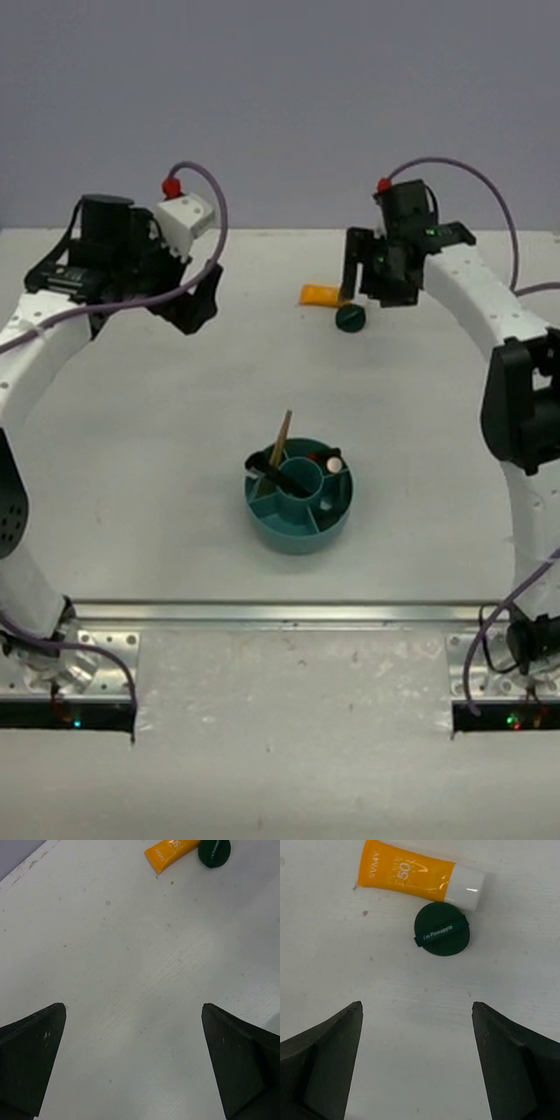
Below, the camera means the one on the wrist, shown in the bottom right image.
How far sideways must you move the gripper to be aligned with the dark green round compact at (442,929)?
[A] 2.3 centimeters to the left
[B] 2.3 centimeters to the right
[B] 2.3 centimeters to the right
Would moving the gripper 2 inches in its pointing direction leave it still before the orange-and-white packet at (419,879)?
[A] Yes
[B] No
[A] Yes
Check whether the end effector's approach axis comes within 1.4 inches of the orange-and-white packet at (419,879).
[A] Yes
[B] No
[A] Yes
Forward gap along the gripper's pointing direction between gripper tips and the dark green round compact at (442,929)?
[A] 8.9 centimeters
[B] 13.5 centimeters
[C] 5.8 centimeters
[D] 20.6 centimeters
[A] 8.9 centimeters
